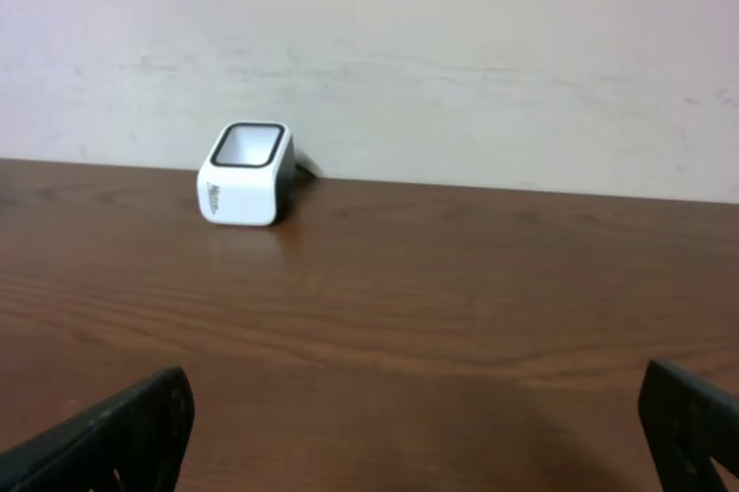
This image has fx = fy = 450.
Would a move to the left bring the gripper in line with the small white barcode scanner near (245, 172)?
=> yes
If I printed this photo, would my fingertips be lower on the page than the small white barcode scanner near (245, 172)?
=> yes
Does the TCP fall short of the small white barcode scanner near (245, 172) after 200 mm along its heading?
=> yes
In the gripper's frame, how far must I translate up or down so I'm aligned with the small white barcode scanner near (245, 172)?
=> down: 56 mm
